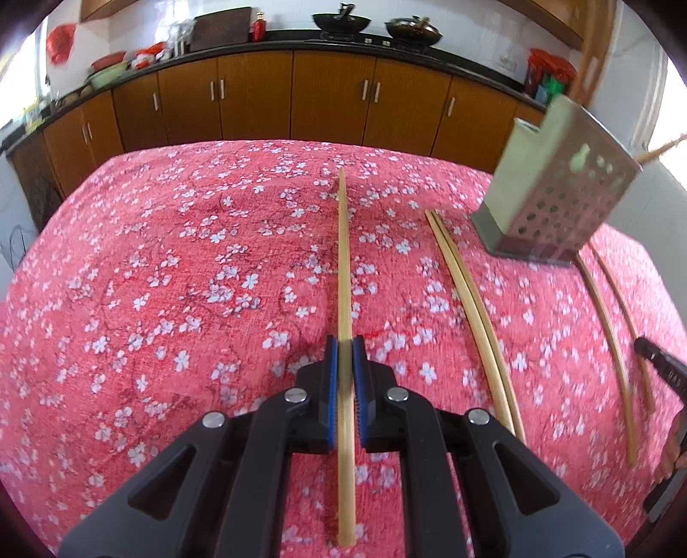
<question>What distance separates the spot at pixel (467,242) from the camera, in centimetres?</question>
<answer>approximately 19.6 cm</answer>
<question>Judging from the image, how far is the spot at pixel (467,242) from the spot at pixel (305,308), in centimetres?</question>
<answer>approximately 14.1 cm</answer>
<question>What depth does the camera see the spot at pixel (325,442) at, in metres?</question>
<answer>approximately 0.064 m</answer>
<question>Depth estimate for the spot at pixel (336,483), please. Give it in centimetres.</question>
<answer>approximately 8.8 cm</answer>
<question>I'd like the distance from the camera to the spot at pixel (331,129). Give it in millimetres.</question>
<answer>approximately 1173 mm</answer>
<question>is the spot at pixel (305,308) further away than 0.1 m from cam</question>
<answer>yes</answer>
